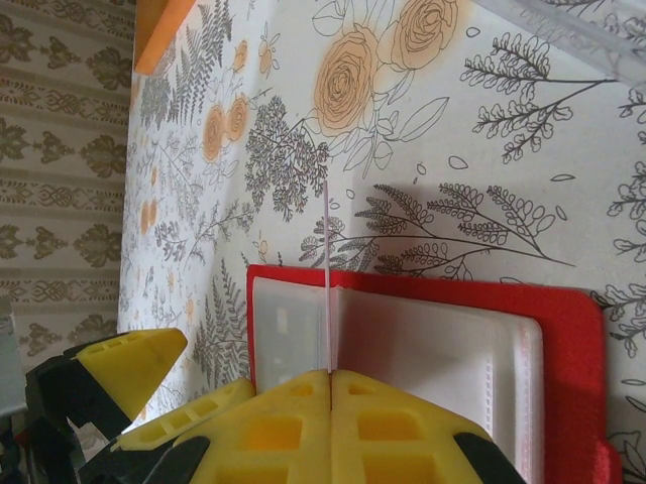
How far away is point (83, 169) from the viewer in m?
0.601

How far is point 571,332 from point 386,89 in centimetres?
9.6

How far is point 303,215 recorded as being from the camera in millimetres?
177

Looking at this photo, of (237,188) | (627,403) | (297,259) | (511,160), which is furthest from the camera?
(237,188)

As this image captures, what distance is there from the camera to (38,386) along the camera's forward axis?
0.699 feet

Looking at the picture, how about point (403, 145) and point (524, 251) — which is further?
point (403, 145)

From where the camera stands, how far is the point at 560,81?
3.55 inches

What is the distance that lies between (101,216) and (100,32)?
29.0 centimetres

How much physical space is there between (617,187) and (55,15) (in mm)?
756

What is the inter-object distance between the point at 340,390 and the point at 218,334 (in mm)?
188

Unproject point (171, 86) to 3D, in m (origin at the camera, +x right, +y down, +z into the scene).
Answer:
(-0.150, -0.151, 0.380)

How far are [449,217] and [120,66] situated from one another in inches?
27.28

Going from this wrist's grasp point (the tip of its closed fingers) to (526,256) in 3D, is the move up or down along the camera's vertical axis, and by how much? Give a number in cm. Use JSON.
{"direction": "up", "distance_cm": 3.2}

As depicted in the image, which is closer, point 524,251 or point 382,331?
point 524,251

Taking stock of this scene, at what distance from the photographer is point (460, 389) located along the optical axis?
0.328ft

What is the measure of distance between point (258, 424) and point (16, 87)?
0.693 metres

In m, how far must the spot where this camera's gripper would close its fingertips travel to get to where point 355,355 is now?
0.042

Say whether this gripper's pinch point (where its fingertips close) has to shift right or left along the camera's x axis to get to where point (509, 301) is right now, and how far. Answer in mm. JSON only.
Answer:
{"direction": "right", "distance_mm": 43}

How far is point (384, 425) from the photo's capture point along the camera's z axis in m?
0.071

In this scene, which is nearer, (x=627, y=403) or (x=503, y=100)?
(x=627, y=403)

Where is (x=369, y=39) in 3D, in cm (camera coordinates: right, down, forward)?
(1.6, -7.5, 14.6)

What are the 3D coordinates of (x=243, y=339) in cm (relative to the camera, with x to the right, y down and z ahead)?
(-4.6, 5.4, 21.9)

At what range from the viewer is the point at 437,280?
0.112 m

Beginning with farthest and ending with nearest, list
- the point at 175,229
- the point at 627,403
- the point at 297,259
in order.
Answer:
the point at 175,229 > the point at 297,259 > the point at 627,403

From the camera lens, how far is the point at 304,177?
178mm

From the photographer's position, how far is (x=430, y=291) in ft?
0.372

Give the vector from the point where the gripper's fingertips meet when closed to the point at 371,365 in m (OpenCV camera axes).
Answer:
(0.014, 0.004, 0.034)
